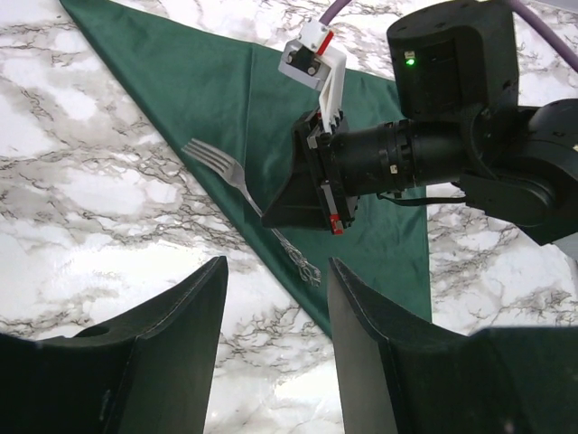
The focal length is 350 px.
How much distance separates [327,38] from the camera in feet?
0.824

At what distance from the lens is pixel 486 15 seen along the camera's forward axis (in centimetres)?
19.7

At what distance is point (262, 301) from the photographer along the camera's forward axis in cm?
38.2

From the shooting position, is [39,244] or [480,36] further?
[39,244]

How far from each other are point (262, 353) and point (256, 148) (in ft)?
0.739

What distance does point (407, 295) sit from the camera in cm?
43.0

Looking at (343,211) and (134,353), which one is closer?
(134,353)

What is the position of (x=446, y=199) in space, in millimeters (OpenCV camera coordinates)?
(130, -18, 295)

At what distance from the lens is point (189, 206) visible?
1.241 feet

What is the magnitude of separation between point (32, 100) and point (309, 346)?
0.384 m

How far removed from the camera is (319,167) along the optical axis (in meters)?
0.296

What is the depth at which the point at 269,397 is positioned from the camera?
14.39 inches

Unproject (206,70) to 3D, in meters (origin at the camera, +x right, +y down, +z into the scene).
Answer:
(-0.099, -0.175, 0.410)

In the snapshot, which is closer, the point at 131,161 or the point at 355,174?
the point at 355,174

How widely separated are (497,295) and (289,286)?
292mm

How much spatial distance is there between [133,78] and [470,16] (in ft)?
1.092

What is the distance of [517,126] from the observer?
0.250 meters

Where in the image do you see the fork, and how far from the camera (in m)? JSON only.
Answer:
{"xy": [227, 173], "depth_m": 0.384}
